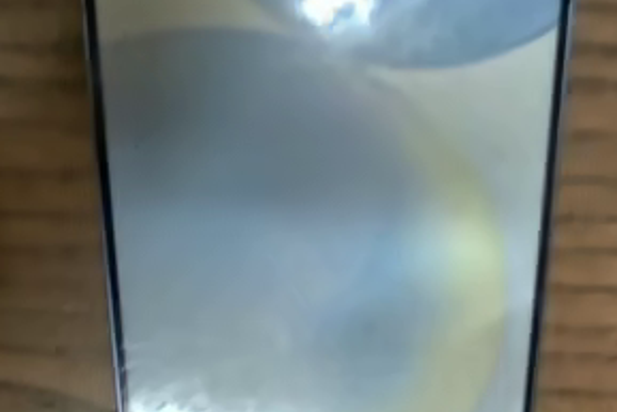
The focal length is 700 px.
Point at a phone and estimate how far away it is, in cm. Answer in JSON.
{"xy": [329, 48], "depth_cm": 11.3}
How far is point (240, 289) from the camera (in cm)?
12.1
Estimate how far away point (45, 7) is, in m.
0.109
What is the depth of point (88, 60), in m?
0.112
